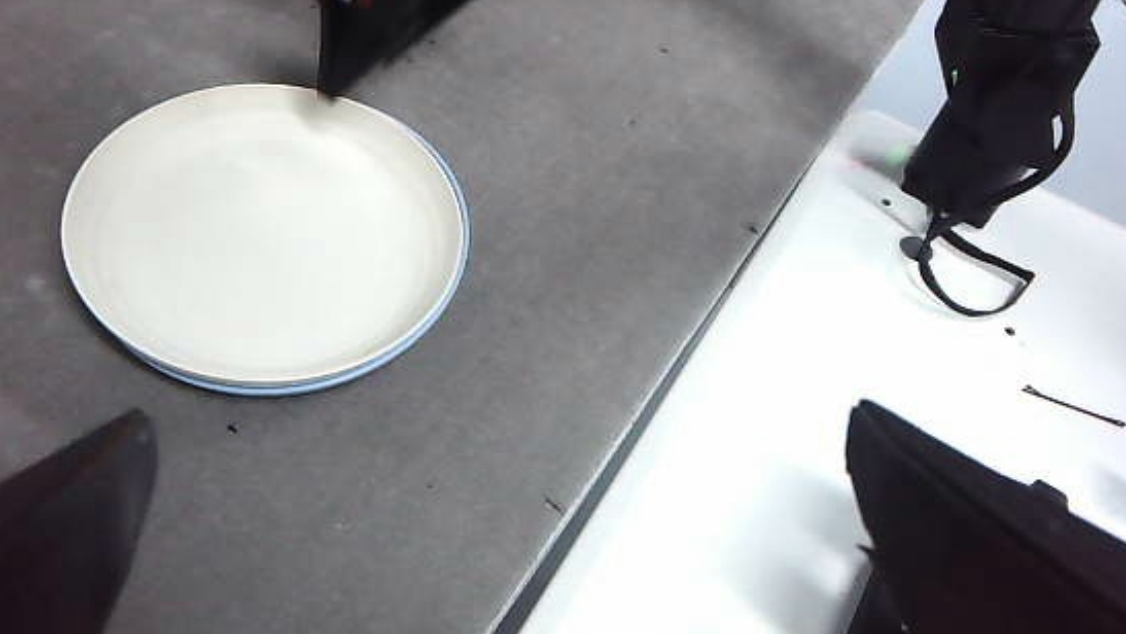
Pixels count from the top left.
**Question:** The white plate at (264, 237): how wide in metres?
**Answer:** 0.213 m

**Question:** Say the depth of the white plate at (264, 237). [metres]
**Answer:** 0.524 m

